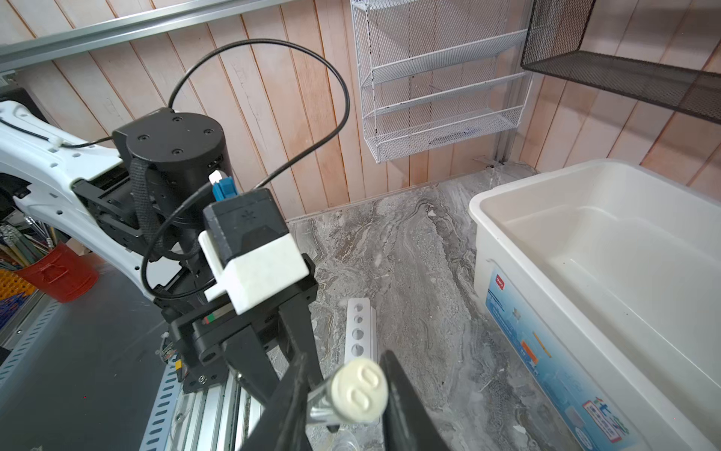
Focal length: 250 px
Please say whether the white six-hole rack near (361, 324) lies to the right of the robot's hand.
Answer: yes
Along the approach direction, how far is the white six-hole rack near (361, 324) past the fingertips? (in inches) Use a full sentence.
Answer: Along the tool axis, the white six-hole rack near (361, 324) sits beyond the tool tip by 8.4 inches.
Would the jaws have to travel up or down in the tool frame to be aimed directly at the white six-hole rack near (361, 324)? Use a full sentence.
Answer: To aim directly at the white six-hole rack near (361, 324), the end effector must shift, in its own frame, down.
